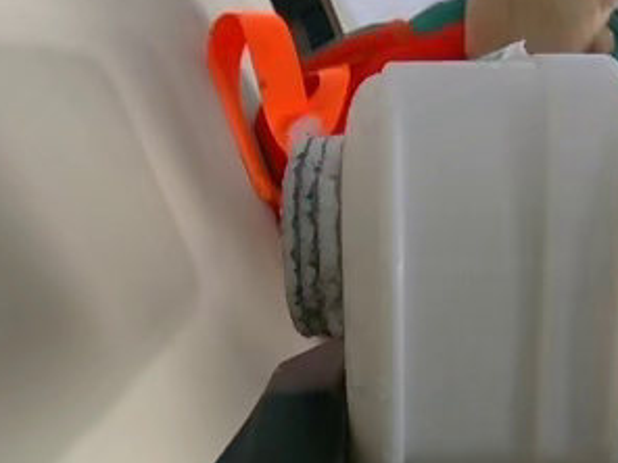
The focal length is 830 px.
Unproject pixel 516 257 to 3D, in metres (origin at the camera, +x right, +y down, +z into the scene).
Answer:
(0.017, 0.002, 0.065)

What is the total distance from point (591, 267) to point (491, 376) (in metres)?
0.012

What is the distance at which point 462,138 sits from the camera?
0.223 feet

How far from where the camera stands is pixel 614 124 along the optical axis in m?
0.066

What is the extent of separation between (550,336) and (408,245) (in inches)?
0.54

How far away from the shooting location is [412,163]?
6.8 centimetres

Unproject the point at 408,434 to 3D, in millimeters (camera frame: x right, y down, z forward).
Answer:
(8, 17, 66)

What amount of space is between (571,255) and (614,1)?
422 mm

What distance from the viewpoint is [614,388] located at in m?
0.063

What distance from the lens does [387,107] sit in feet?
0.231

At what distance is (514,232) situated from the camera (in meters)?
0.066

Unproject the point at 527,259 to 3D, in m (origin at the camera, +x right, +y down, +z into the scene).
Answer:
(0.018, 0.002, 0.065)

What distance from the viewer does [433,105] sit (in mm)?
70

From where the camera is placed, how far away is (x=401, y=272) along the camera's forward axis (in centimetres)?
6.6

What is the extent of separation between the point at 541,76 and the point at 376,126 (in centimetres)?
1.5

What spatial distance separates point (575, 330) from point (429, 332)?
0.039ft

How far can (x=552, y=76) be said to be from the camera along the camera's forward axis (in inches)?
2.74
